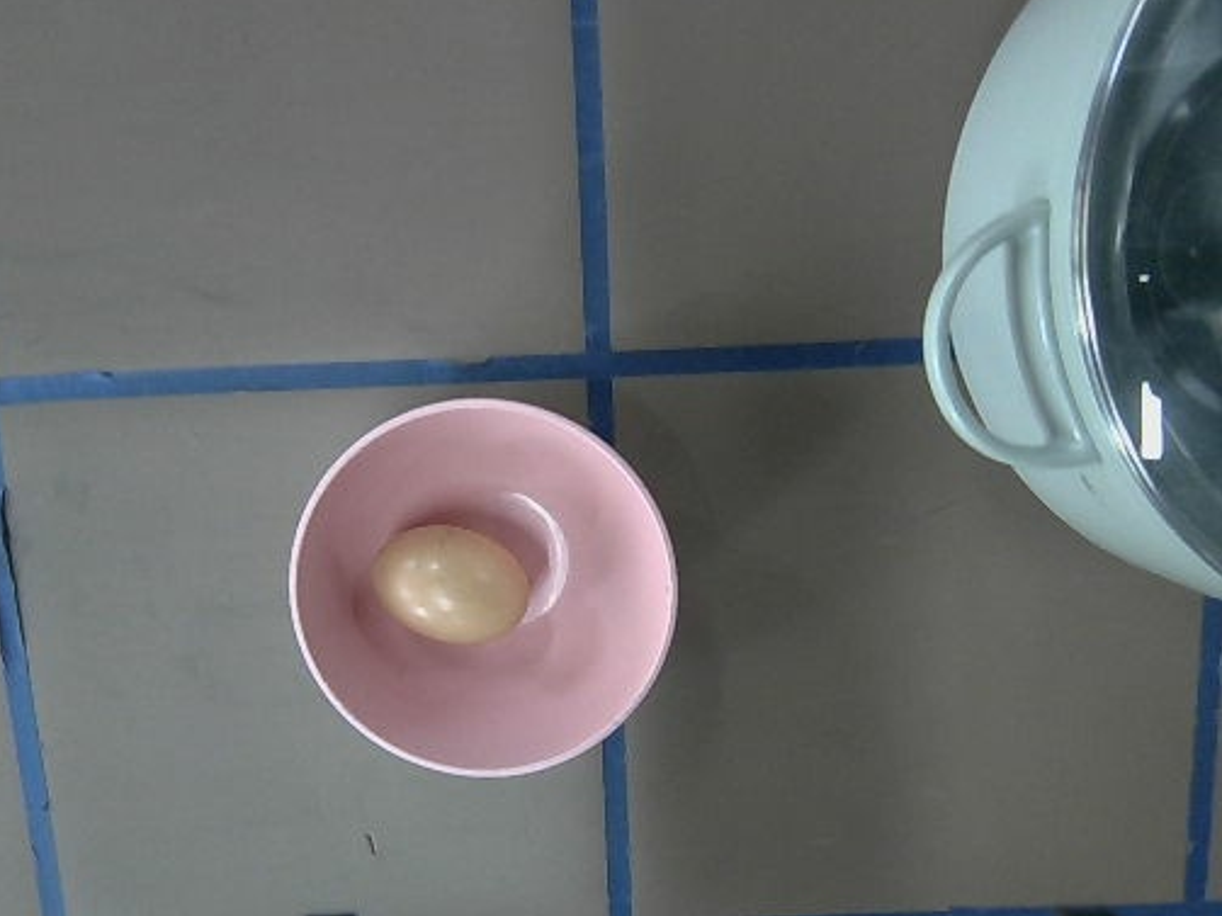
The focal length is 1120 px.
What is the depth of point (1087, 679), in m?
0.447
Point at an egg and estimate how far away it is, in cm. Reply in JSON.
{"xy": [448, 579], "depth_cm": 40.6}
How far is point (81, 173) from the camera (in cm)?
41.4
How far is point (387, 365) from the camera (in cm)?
42.7
